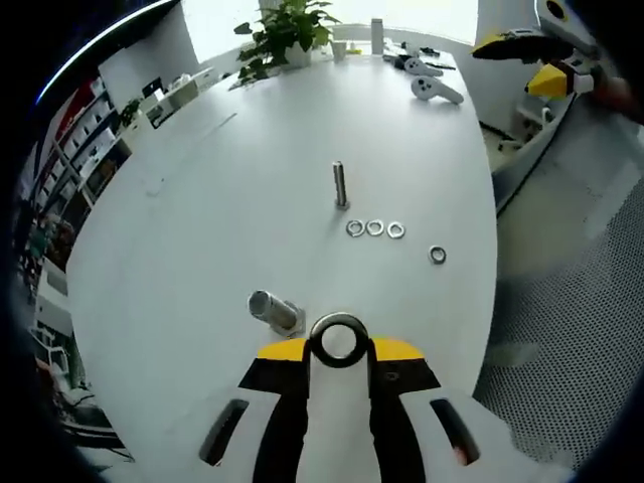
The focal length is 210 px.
The real-world distance between the thin stud at <339, 186> and the white table at <201, 221> is approximately 19.8 cm.
The z-distance from the camera to the steel washer at <338, 320> is 13.0 cm.
The thin stud at <339, 186> has a depth from the camera of 20.8 cm.
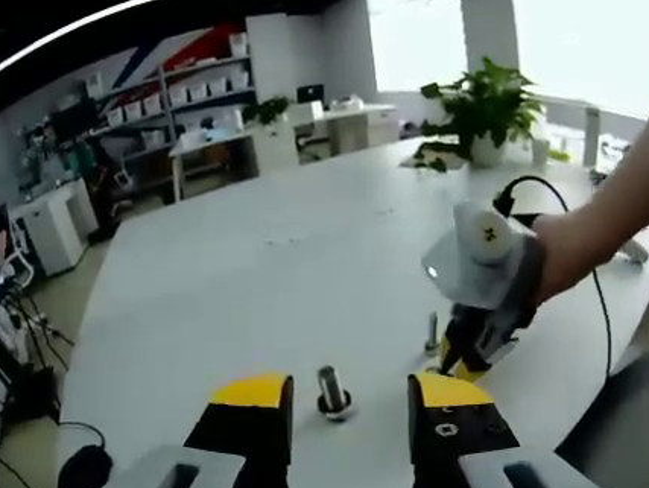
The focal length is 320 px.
The real-world distance between the potted plant at <485, 107> and the point at <215, 90> is approximately 527.8 cm.
The z-distance from the camera to the stud at <333, 392> is 28.1 cm.
The potted plant at <485, 107> has a depth from the camera of 82.2 cm.
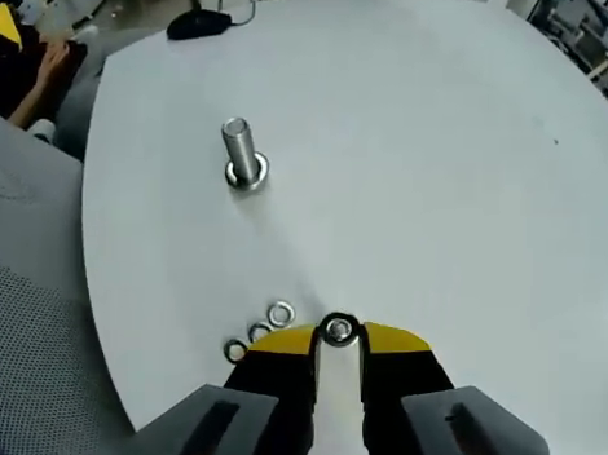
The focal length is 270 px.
The real-world distance between the point at <135, 321> and the stud at <241, 150> is approximately 16.0 cm.
The z-distance from the camera to the stud at <241, 150> is 17.8 cm.
The point at <135, 321> has a depth from the camera of 18.1 cm.
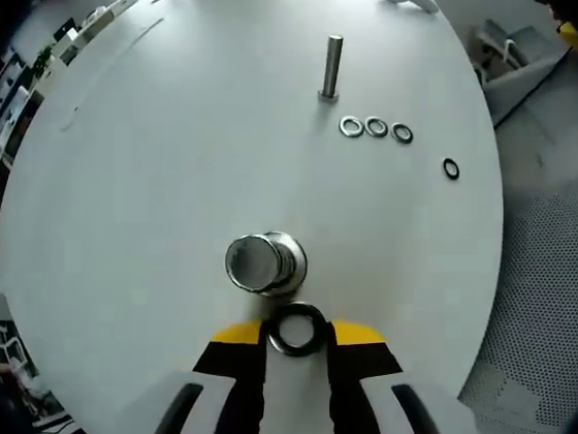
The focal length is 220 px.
The real-world distance between the round white table at <156, 181> and the point at <201, 59> is approximately 15.3 cm.
The z-distance from the camera to the thinner threaded stud at <331, 67> is 12.3 cm.
The round white table at <156, 181> has a depth from the camera of 14.8 cm.
